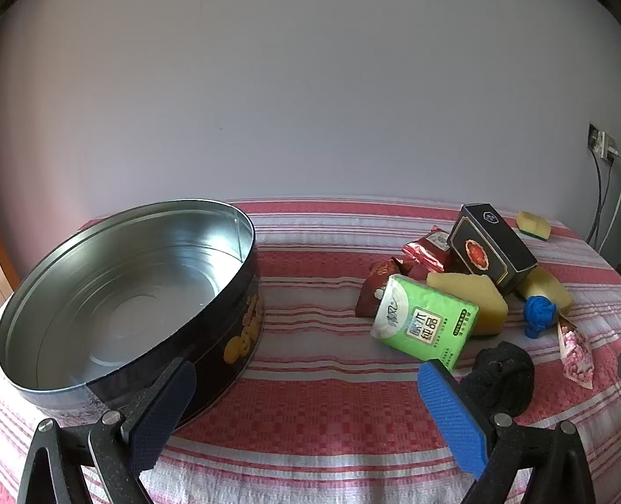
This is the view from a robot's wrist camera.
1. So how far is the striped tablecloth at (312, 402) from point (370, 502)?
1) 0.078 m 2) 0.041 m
1) 0.078 m
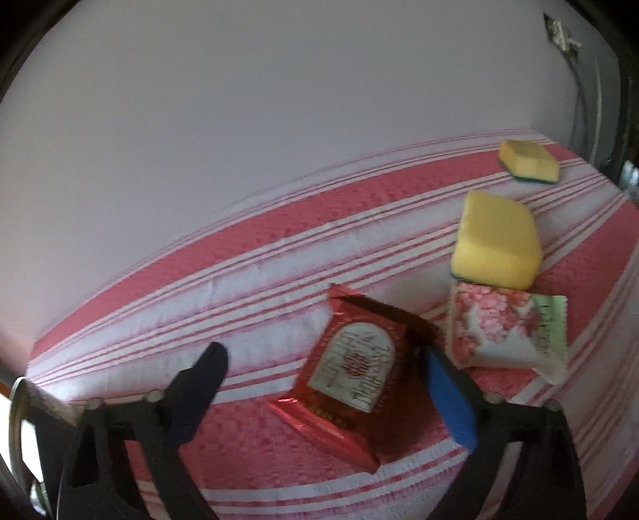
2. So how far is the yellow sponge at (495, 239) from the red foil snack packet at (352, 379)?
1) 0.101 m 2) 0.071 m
1) 0.101 m
